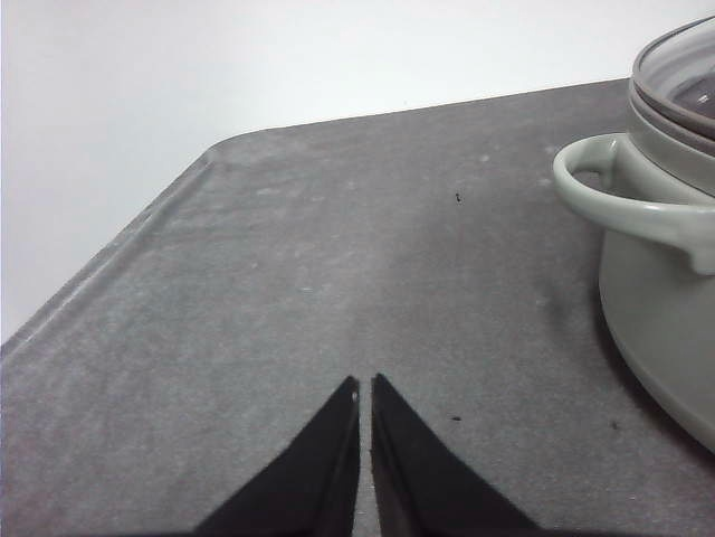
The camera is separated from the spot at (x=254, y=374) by 324 millimeters.
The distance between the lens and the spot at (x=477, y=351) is 304 millimeters.
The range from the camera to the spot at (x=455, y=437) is 257 millimeters.
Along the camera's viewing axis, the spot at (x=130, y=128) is 690 millimeters out.
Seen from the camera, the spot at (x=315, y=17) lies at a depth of 671 millimeters.
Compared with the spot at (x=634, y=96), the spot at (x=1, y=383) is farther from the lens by 166 millimeters.
